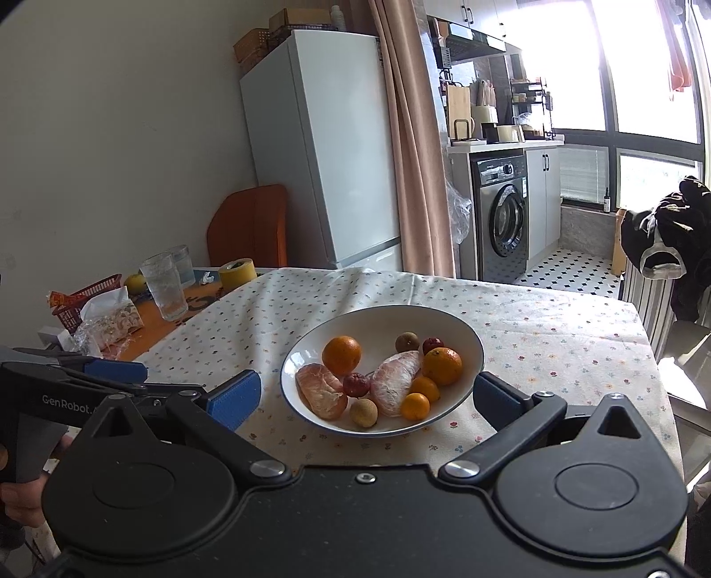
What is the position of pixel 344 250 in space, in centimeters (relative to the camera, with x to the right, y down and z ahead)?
(-7.4, -15.7, 119.8)

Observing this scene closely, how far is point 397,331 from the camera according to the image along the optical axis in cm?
40.2

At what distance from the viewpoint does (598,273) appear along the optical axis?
193.3cm

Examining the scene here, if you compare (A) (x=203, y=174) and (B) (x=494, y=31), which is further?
(B) (x=494, y=31)

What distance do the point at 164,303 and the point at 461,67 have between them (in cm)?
285.5

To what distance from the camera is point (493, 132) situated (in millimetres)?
1740

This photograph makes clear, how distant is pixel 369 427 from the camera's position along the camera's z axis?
28.3 cm

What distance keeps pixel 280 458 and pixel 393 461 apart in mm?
102

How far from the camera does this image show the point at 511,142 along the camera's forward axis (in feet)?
5.68

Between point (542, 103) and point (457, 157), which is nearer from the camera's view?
point (457, 157)

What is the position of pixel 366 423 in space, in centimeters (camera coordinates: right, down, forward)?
(0.1, 11.5, 27.8)

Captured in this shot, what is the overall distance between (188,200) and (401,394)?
135.8 cm

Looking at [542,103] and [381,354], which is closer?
[381,354]

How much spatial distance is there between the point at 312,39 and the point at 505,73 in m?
2.14

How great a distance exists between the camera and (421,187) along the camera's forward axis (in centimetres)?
126.1

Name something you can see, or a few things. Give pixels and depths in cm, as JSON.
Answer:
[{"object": "white bowl", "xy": [311, 347], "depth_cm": 37.8}, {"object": "fruit", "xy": [342, 355], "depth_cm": 34.7}, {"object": "plate", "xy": [462, 340], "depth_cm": 34.5}, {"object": "tape roll", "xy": [237, 273], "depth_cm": 65.2}, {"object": "tabletop", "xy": [555, 320], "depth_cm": 38.8}]

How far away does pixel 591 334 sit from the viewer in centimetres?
34.2

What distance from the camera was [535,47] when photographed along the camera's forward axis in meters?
1.92
